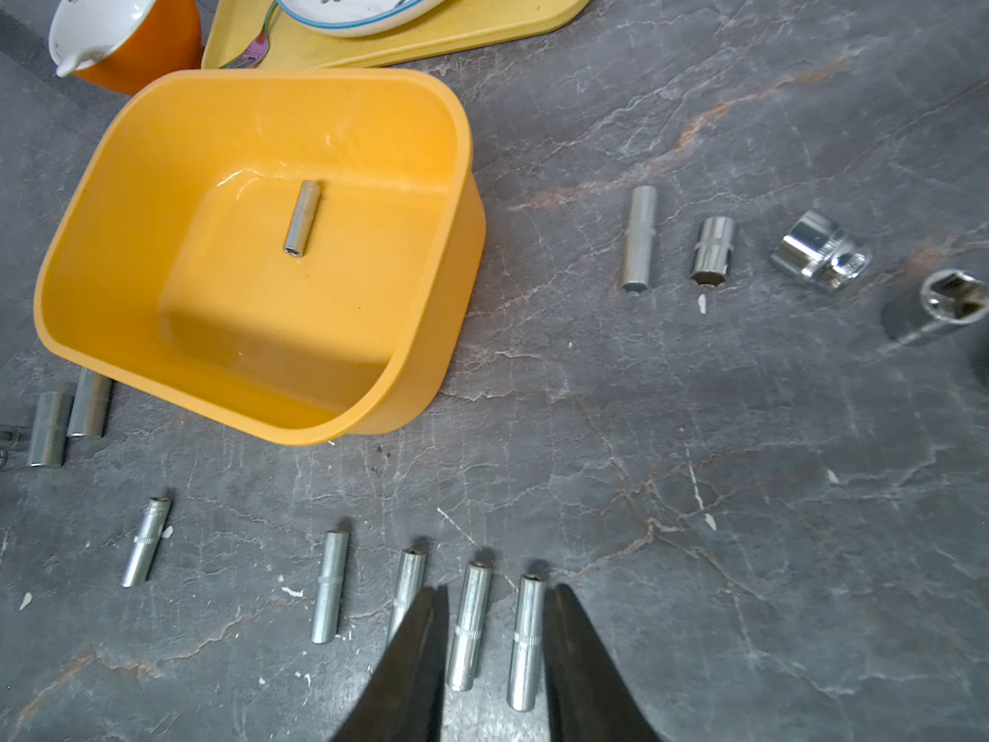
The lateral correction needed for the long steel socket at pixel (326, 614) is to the left.
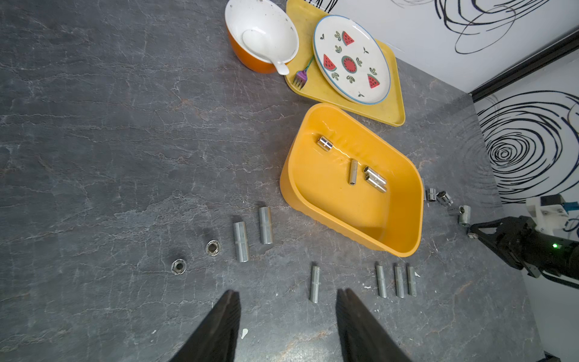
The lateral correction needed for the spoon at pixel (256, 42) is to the left.
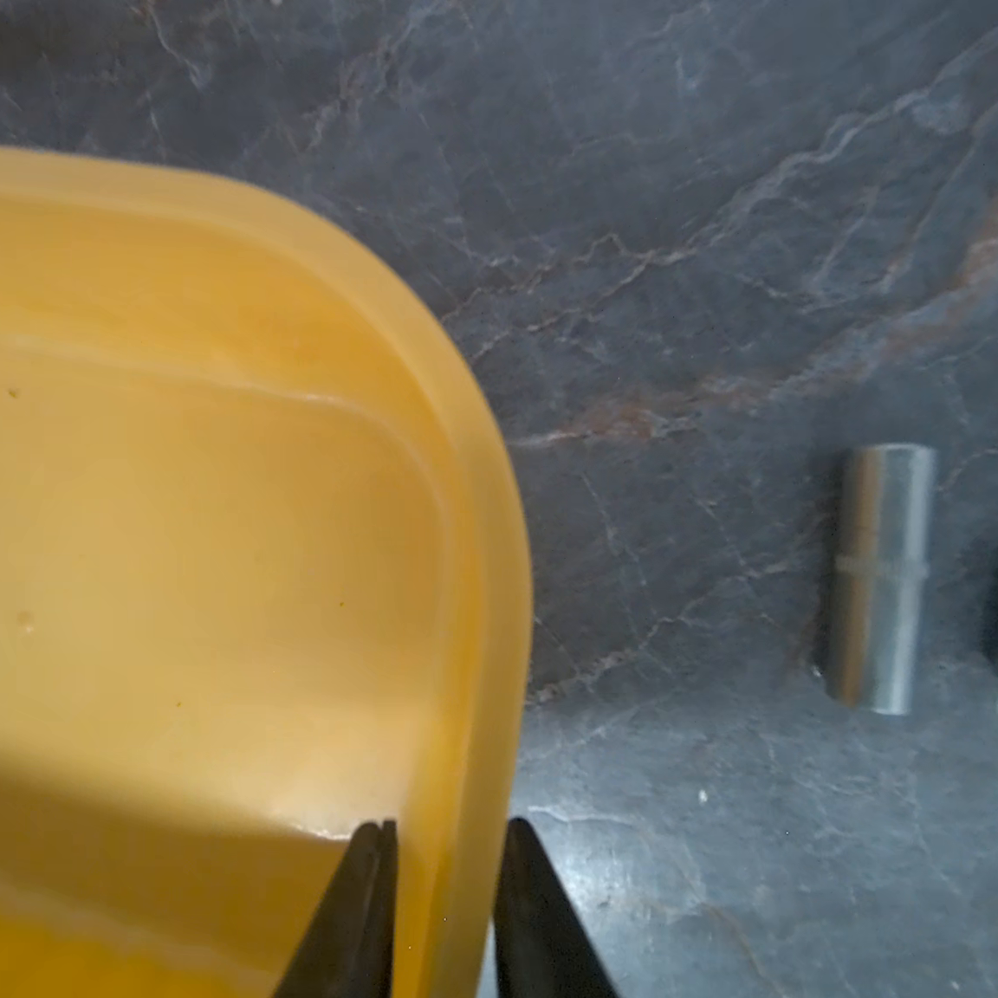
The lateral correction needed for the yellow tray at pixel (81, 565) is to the left.
